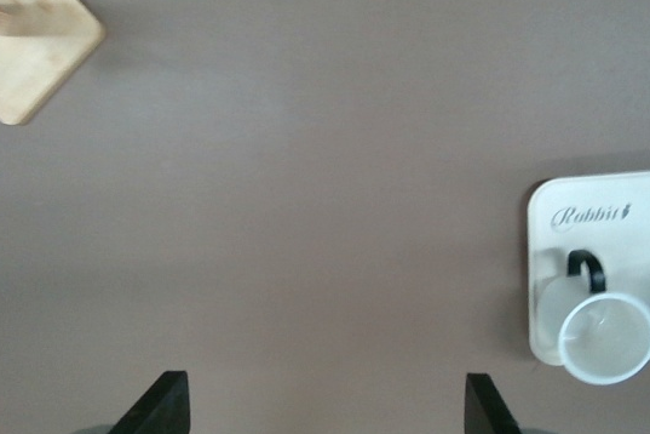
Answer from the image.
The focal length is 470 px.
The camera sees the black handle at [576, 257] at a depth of 0.504 meters.
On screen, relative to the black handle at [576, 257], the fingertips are lower.
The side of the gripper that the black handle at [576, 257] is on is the right.
